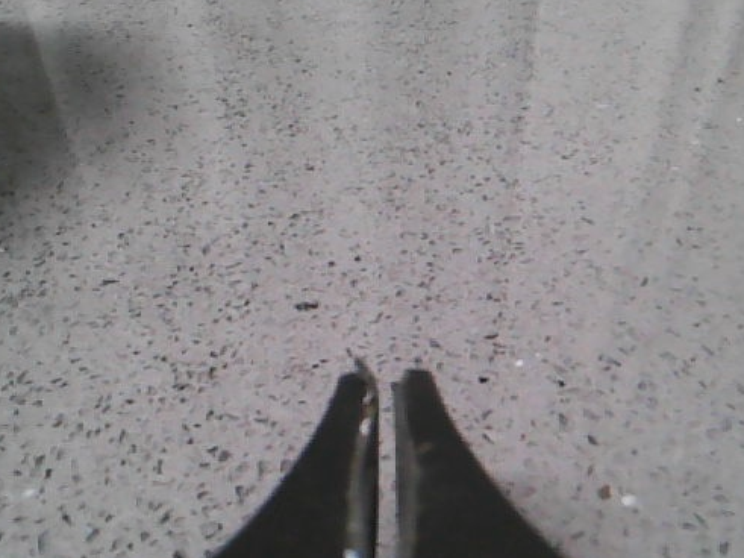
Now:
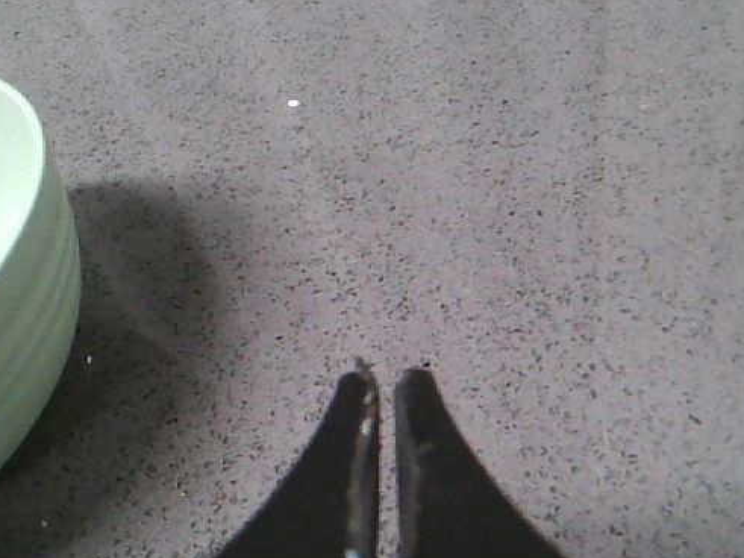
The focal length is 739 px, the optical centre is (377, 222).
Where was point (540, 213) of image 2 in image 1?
[449, 73]
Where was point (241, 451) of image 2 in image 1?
[82, 219]
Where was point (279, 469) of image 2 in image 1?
[122, 236]
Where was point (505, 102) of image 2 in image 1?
[427, 1]
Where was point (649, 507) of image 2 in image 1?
[530, 279]
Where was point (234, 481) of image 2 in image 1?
[66, 242]
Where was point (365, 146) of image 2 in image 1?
[279, 18]
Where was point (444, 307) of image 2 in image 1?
[338, 129]
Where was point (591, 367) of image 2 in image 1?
[484, 178]
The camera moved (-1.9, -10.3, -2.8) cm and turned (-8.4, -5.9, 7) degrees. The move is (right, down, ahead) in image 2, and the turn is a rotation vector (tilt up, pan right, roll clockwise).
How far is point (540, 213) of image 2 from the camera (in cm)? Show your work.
In image 1: (449, 73)
Lens distortion: small
Without the rotation = (449, 73) rotated by (8.4, 5.9, -7) degrees = (505, -60)
Parallax in y = -60 - 213 = -273 px
Pixels from centre = -60 - 222 = -282 px
Depth = (focal length * move down - pixels from centre * move ahead) / parallax = (739 * (-10.3) - (-282) * (-2.8)) / (-273) = (-7611.7 - 789.6) / (-273) = -8401.3 / (-273) = 30.8 cm
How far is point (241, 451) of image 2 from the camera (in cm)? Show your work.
In image 1: (82, 219)
Lens distortion: small
Without the rotation = (82, 219) rotated by (8.4, 5.9, -7) degrees = (160, 143)
Parallax in y = 143 - 451 = -308 px
Pixels from centre = 143 - 222 = -79 px
Depth = (focal length * move down - pixels from centre * move ahead) / parallax = (739 * (-10.3) - (-79) * (-2.8)) / (-308) = (-7611.7 - 221.2) / (-308) = -7832.9 / (-308) = 25.4 cm
